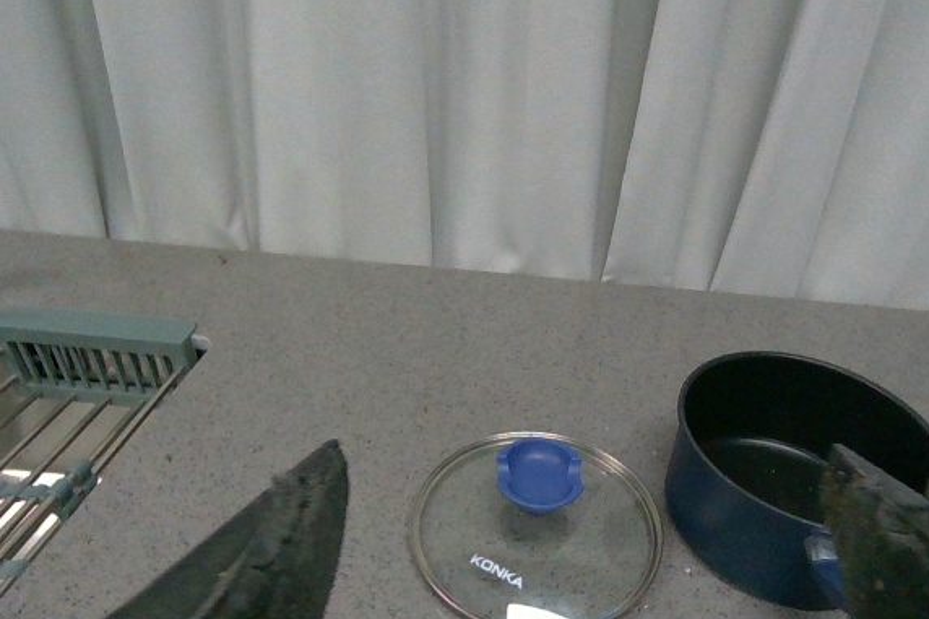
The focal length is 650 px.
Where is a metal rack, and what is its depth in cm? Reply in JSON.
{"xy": [85, 376], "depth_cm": 63.9}
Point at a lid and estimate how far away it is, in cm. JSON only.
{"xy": [536, 535], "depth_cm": 43.7}
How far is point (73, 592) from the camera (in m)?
0.383
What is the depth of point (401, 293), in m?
0.699
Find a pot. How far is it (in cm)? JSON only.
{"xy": [764, 416], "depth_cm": 50.9}
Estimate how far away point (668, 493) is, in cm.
45.7
